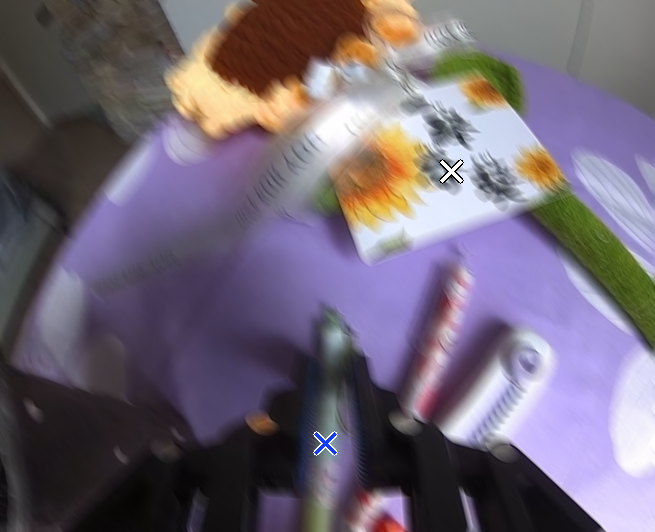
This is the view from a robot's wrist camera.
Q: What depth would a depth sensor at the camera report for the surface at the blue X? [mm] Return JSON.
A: {"answer_mm": 114}
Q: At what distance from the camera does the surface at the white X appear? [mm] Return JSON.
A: {"answer_mm": 135}
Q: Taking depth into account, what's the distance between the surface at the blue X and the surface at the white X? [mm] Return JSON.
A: {"answer_mm": 132}
